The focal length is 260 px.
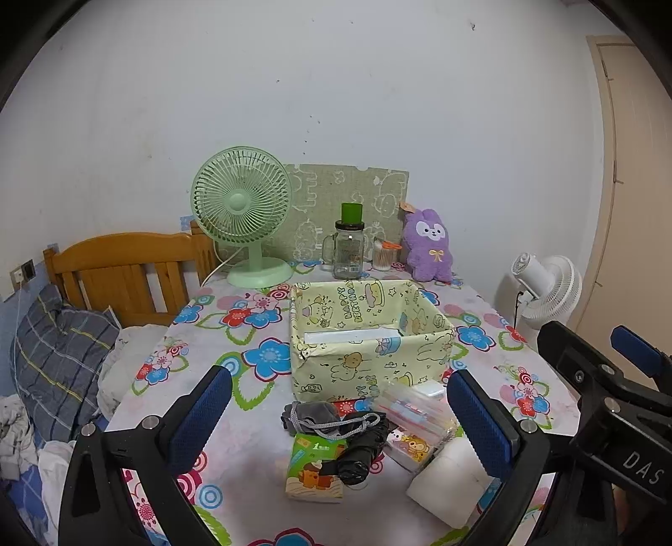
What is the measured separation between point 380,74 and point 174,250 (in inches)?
31.07

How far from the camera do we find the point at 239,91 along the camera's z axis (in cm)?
51.1

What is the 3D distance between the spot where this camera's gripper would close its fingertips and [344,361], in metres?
0.14

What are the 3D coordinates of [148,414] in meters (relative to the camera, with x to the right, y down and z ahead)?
(-0.249, 0.158, 0.242)

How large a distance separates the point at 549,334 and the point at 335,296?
325mm

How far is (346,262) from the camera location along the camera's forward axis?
62.9 centimetres

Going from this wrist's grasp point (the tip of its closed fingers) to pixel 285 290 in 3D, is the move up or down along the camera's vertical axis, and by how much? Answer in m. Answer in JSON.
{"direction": "up", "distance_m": 0.041}

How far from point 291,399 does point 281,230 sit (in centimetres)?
52.9

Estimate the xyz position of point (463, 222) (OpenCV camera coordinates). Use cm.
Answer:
(40.7, -23.0, 75.0)

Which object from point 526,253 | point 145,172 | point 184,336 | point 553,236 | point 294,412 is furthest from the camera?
point 553,236

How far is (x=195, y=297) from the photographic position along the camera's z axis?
0.53 m

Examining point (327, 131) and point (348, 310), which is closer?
point (348, 310)

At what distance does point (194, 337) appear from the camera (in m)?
0.40

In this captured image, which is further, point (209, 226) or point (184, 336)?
point (209, 226)

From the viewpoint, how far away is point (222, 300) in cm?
52.0

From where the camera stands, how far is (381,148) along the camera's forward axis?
2.075ft

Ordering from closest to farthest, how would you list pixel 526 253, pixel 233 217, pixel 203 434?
pixel 203 434 → pixel 233 217 → pixel 526 253

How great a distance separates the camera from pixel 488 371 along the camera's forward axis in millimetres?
350

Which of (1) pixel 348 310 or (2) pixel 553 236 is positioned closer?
(1) pixel 348 310

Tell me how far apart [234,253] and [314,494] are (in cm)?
67.3

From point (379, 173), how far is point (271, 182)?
0.35 m

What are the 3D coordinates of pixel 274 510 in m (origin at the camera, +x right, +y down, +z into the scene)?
(-0.060, 0.202, 0.172)

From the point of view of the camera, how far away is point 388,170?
66.4cm

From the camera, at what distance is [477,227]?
76.0 cm

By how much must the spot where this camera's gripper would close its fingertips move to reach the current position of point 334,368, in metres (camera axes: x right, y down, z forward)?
(-0.005, 0.045, 0.137)

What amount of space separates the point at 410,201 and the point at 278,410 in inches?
25.83

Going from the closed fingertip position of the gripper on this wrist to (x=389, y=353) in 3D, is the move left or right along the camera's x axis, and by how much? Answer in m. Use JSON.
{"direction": "right", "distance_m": 0.056}
